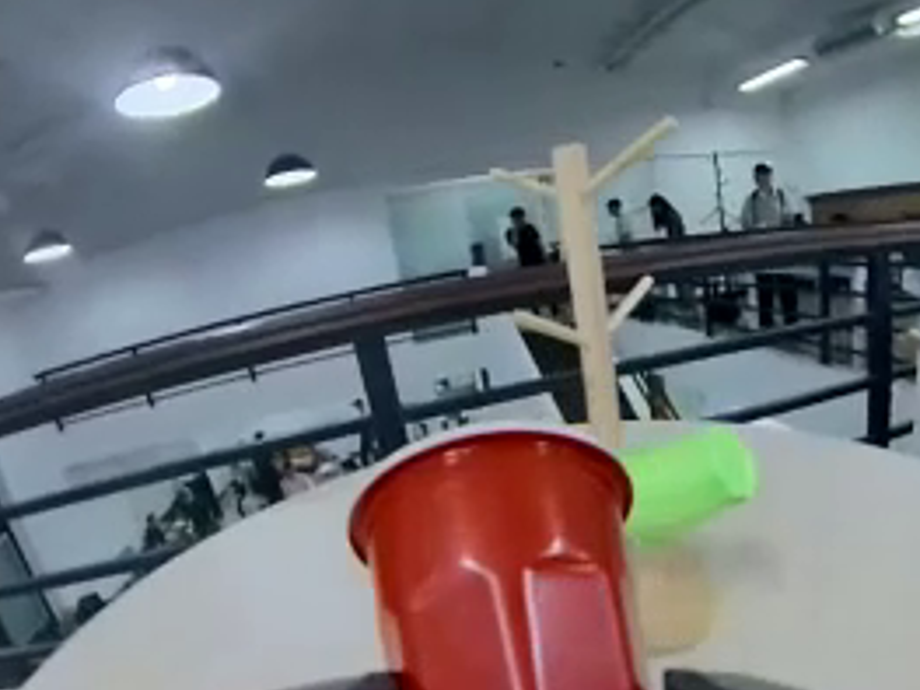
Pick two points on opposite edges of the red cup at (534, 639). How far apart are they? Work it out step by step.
True span ≈ 4.7 cm
Opposite edges: (389, 661), (631, 626)
Span in pixels = √((631 - 389)² + (661 - 626)²) = 245 px
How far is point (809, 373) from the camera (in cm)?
341.7
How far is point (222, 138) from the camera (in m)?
4.721
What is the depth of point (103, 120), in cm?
369.9
